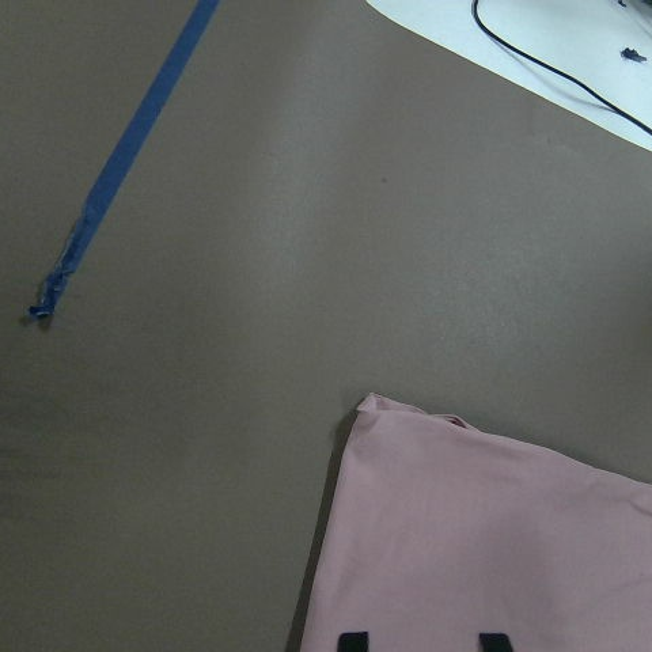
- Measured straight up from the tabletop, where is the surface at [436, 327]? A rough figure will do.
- Its height is 0 inches.
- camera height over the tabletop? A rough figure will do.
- The camera is at 11 inches.
